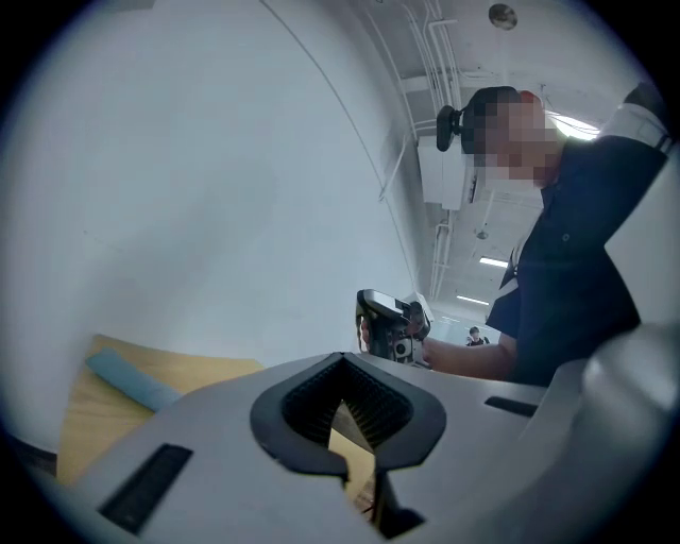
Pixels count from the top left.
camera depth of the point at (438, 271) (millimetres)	3587
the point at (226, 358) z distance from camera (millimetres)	512
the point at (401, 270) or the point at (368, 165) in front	point at (368, 165)
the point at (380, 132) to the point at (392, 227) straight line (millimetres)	913
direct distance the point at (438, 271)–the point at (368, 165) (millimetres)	3452
